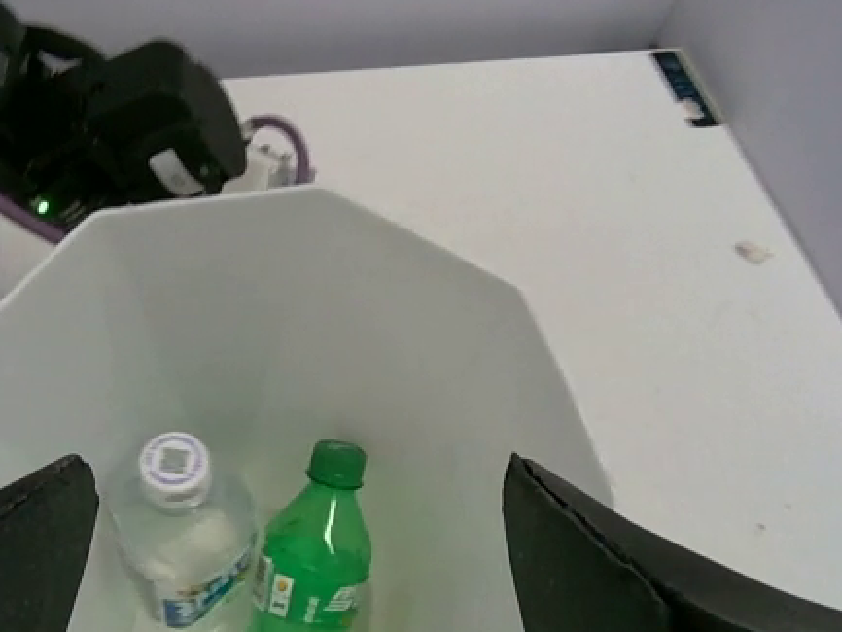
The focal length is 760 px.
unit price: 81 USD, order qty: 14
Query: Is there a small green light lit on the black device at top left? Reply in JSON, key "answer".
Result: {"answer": "yes"}
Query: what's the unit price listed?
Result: The unit price is 81 USD.
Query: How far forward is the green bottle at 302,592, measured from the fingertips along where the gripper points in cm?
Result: ~7.9 centimeters
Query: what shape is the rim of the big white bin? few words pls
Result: Angular, with several straight sides
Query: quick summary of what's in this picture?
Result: A wrist camera view between dark gripper fingers of a white bin holding a clear bottle and a green bottle, with a black device behind it on a white surface.
